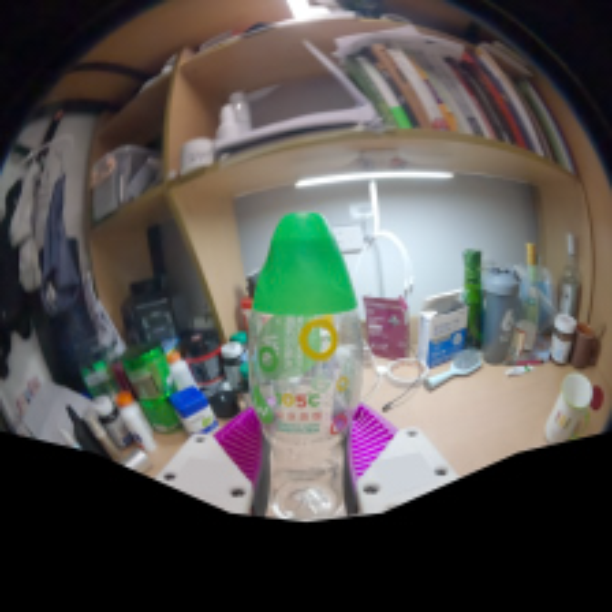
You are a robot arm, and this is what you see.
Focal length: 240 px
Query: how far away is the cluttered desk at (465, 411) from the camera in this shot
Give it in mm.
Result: 320mm.
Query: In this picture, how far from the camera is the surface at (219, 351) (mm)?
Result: 498mm.
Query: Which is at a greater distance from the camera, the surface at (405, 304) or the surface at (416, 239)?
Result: The surface at (416, 239).
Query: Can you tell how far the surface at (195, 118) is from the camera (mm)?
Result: 377mm.
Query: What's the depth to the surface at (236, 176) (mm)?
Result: 387mm.
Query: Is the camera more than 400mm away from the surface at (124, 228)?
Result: Yes.
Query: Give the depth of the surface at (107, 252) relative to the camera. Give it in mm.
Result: 511mm.
